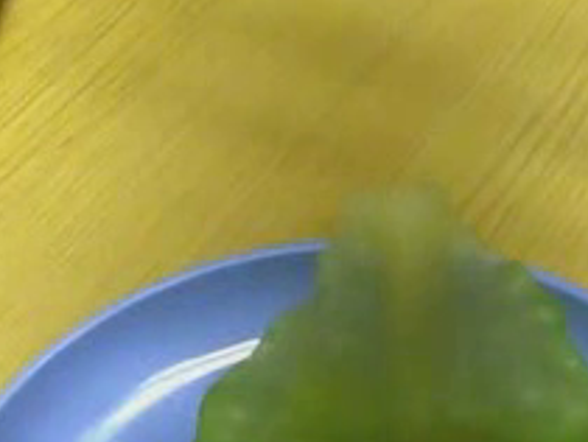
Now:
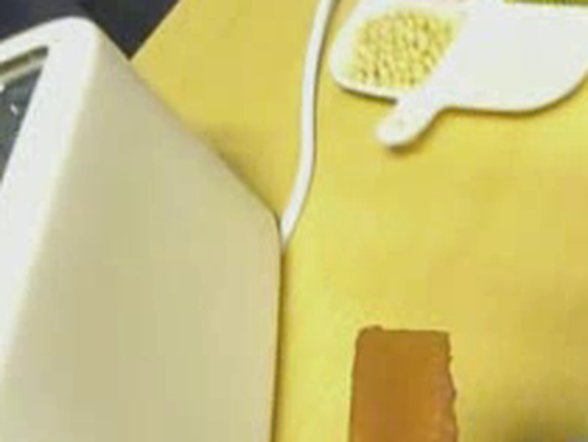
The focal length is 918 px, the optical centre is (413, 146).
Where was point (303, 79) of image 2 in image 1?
out of view
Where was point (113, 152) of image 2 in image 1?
out of view
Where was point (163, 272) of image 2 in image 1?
out of view
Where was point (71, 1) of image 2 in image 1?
out of view
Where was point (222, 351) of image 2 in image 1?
out of view
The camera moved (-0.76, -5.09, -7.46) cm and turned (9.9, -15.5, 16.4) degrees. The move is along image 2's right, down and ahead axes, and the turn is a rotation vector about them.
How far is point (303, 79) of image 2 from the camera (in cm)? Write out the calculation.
Same point in image 1: out of view, so can't triangulate
Depth by eye ≈ 53.7 cm
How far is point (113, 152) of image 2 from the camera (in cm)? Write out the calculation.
Same point in image 1: out of view, so can't triangulate
Depth by eye ≈ 32.6 cm
